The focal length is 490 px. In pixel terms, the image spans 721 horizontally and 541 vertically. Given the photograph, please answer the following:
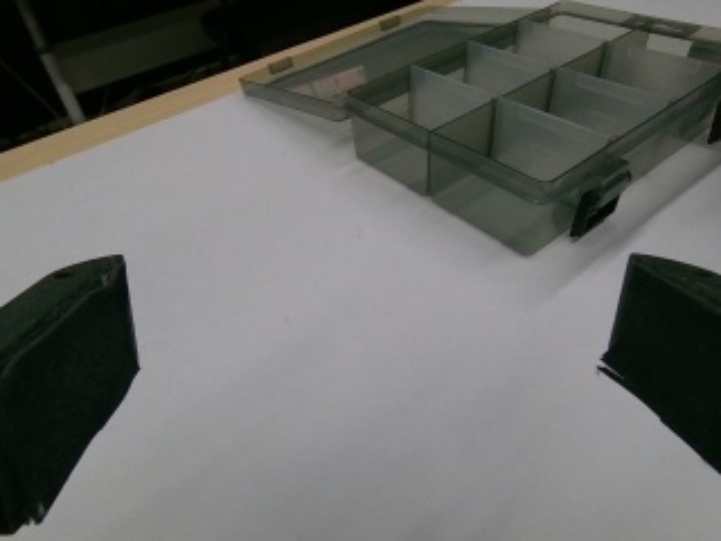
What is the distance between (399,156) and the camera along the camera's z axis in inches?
10.28

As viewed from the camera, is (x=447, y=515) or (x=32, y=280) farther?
(x=32, y=280)

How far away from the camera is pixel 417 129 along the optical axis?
0.238m

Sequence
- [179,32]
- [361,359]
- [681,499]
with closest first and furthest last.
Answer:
[681,499], [361,359], [179,32]

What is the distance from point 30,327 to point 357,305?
156 mm

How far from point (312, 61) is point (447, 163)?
21.8 cm

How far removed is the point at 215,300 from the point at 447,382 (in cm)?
10.9

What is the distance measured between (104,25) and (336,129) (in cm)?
146.8

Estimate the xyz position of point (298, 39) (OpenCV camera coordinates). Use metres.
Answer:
(-0.152, -0.561, 1.180)

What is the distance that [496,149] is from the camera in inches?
10.51

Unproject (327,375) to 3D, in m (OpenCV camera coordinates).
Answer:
(-0.013, 0.040, 0.187)

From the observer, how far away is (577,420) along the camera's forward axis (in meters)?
0.168

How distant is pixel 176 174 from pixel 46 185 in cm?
8.7

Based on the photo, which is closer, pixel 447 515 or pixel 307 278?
pixel 447 515

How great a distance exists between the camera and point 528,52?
33.3 centimetres

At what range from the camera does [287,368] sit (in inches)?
7.51

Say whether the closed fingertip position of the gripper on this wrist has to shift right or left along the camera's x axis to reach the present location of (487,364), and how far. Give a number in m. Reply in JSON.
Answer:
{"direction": "right", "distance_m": 0.043}

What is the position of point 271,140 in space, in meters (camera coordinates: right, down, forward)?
(-0.059, -0.086, 0.322)

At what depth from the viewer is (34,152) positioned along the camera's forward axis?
1.240 ft

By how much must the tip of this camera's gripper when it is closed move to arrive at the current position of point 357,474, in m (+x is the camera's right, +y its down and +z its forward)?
(-0.005, 0.059, 0.045)

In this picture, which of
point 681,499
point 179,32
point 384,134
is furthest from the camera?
point 179,32

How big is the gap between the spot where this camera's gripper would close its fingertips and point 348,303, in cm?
10.0

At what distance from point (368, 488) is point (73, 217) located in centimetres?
23.1

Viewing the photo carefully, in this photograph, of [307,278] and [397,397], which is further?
[307,278]

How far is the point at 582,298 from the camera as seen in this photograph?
20.6cm

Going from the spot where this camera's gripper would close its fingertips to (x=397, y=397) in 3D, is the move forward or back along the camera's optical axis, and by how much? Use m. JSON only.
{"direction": "forward", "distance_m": 0.064}

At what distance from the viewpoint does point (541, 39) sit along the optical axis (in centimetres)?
32.4
